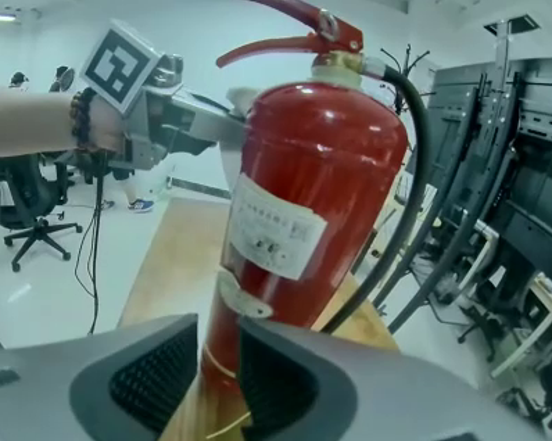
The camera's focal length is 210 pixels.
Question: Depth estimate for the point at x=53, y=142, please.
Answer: Around 0.143 m.

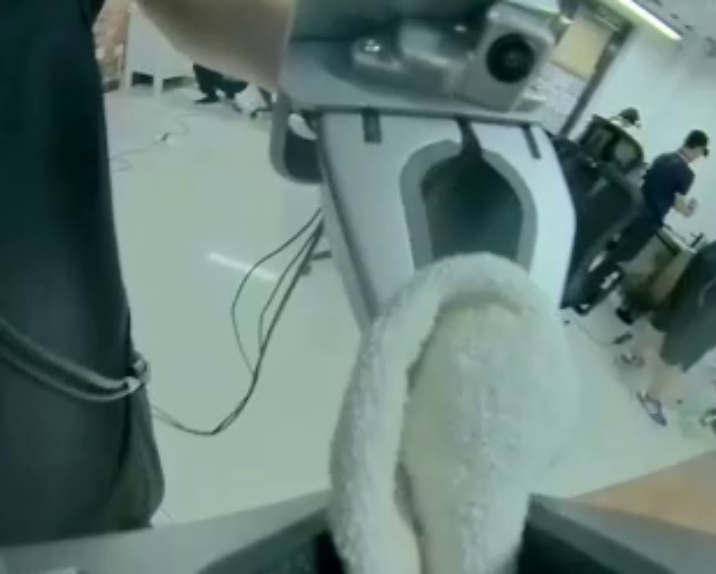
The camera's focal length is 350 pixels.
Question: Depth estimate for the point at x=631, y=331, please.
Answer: Around 2.124 m.

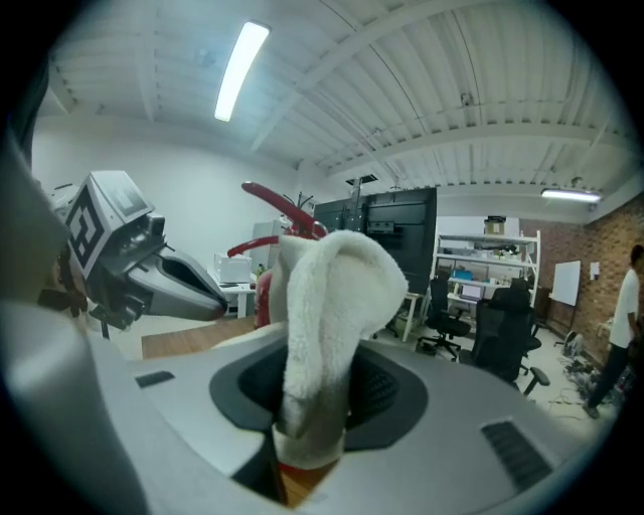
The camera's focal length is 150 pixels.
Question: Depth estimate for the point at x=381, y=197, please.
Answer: Around 1.062 m.

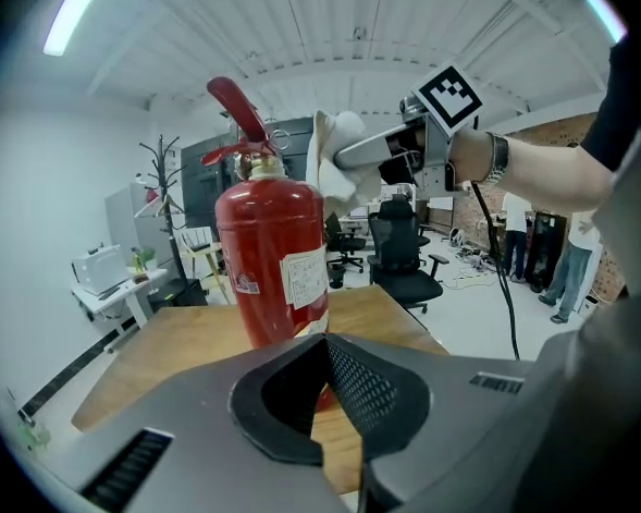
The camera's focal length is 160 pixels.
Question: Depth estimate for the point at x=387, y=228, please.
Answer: Around 1.464 m.

